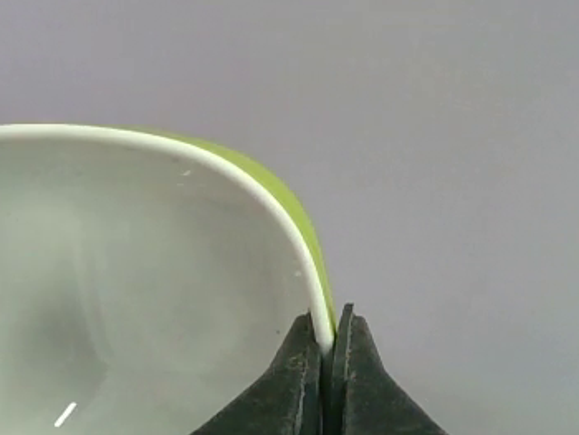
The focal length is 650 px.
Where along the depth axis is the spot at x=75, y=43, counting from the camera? Its depth is about 0.308m.
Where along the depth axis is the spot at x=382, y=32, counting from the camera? Its depth is about 0.294m.
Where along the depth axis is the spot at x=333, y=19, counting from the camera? Its depth is about 0.294m.
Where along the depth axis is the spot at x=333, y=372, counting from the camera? Its depth is about 0.110m.
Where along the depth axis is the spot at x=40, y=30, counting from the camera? Its depth is about 0.307m.
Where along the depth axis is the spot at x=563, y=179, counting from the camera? Its depth is about 0.304m.
